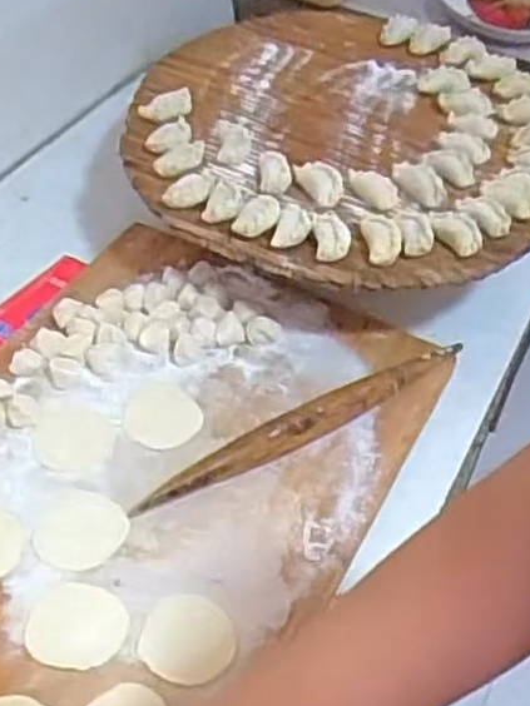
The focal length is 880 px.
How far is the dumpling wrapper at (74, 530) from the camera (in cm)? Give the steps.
Edges: (31, 529), (129, 529)
True size ≈ 7.7 cm
Apparent size = 129 - 31 = 98 px
Distance = focal length * true size / apparent size = 880 * 7.7 / 98 = 69.1 cm
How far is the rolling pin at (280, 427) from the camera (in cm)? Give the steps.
Edges: (129, 511), (463, 346)
True size ≈ 32.2 cm
Apparent size = sqrt((463 - 129)^2 + (511 - 346)^2) = 373 px
Distance = focal length * true size / apparent size = 880 * 32.2 / 373 = 76.0 cm
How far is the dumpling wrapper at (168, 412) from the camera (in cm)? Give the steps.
Edges: (122, 417), (203, 417)
True size ≈ 7.1 cm
Apparent size = 203 - 122 = 81 px
Distance = focal length * true size / apparent size = 880 * 7.1 / 81 = 77.1 cm
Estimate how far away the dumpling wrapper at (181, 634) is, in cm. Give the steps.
Edges: (138, 640), (236, 640)
True size ≈ 7.1 cm
Apparent size = 236 - 138 = 98 px
Distance = focal length * true size / apparent size = 880 * 7.1 / 98 = 63.8 cm
